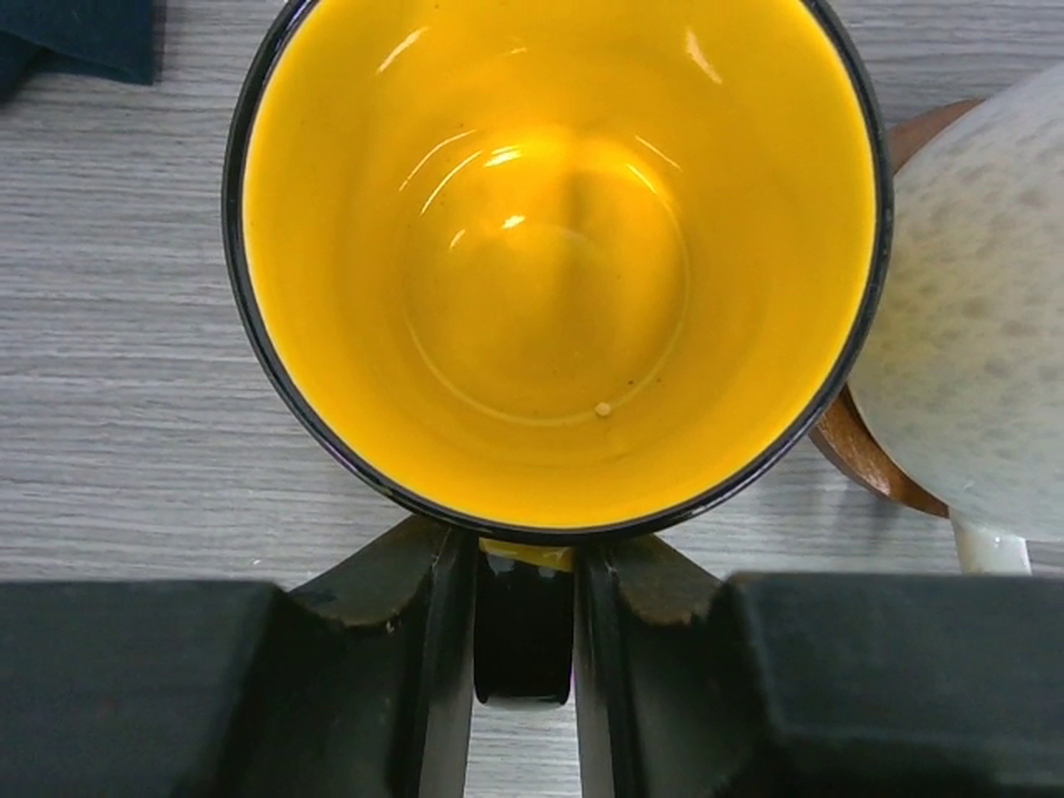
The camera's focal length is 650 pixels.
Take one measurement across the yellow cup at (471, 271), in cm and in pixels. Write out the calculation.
Actual size ~ 8.6 cm
Opposite edges: (231, 271), (881, 271)
Size in pixels = 881 - 231 = 650 px
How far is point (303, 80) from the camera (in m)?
0.09
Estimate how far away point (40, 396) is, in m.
0.18
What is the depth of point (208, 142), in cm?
17.4
